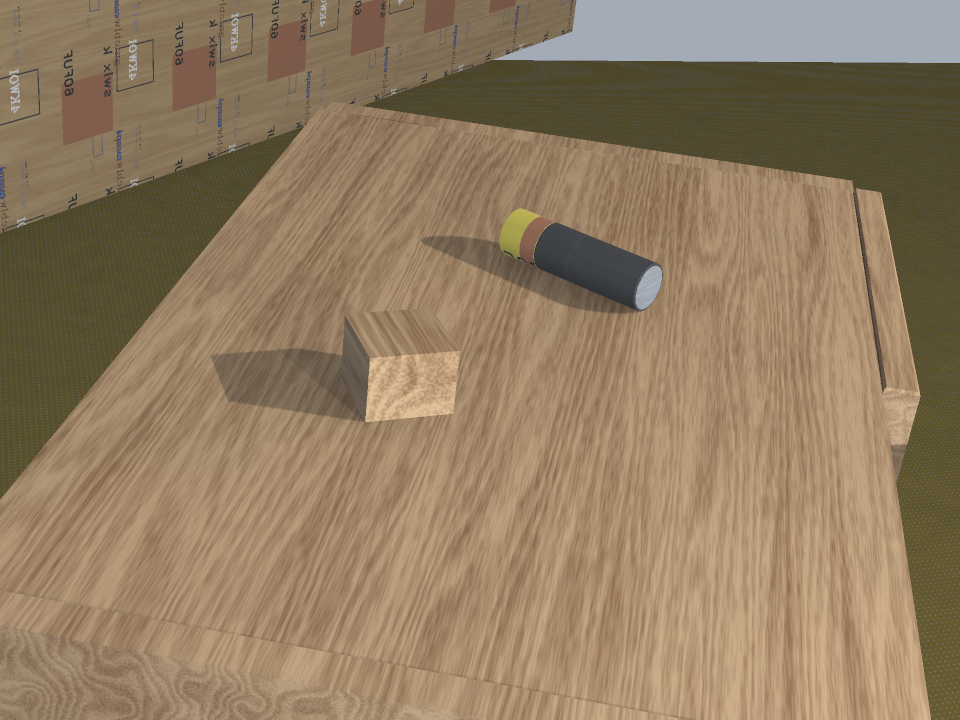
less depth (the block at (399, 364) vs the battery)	The block.
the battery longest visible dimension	7 centimeters.
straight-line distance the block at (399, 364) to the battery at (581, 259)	13 centimeters.
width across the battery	2 centimeters.
